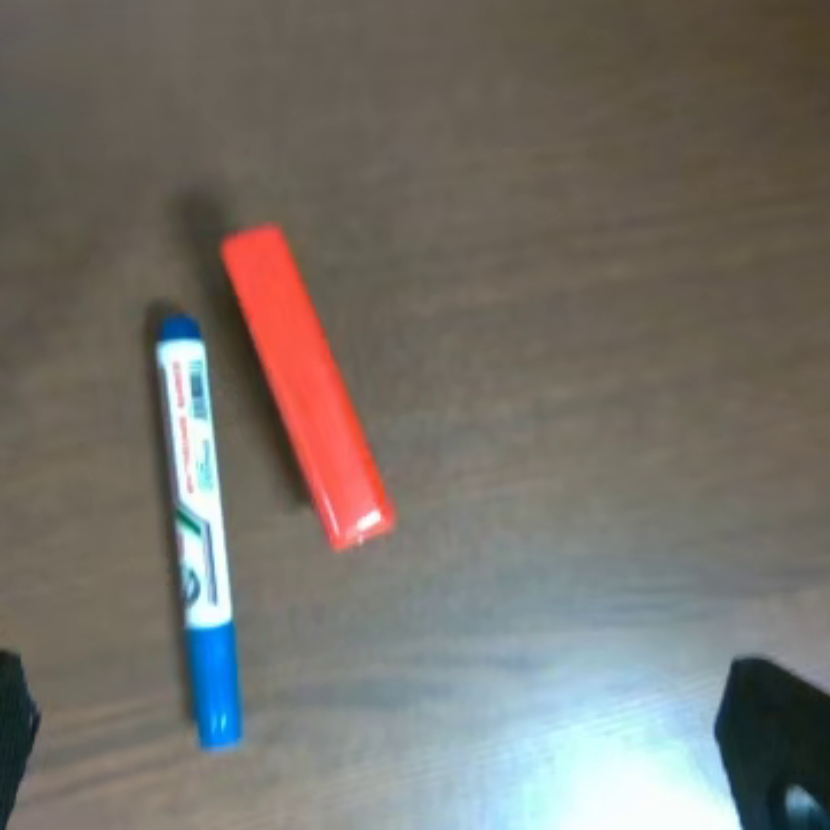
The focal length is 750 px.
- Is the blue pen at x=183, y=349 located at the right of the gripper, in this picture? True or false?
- False
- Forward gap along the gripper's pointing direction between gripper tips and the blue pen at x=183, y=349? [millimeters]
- 159 millimeters from the fingertips.
